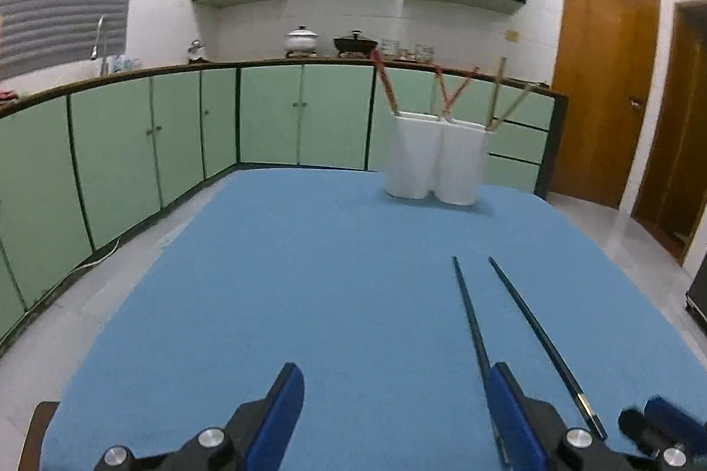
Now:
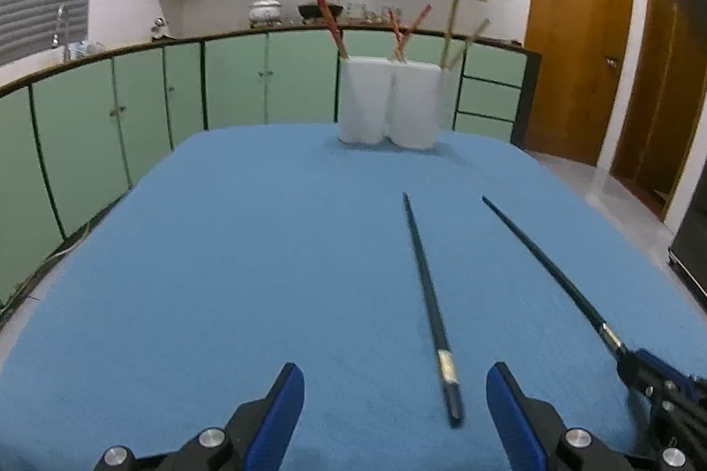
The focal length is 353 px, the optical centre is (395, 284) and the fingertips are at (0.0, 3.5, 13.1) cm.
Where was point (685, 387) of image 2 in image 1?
[699, 434]
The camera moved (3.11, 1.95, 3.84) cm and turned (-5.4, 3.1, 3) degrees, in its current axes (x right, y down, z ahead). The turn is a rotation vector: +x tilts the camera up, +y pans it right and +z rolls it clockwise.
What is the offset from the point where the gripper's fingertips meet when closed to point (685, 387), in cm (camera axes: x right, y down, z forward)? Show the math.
Match in image 1: (699, 434)
Lens distortion: too large to triangulate
Depth by eye ~ 14.0 cm
Right of the camera ~ 16.1 cm
Down from the camera ~ 5.7 cm
Offset = (right, down, depth) - fingertips = (16.1, 5.7, 14.0) - (0.0, 3.5, 13.1) = (16.1, 2.2, 0.9) cm
Would closing now pinch that exact spot? no
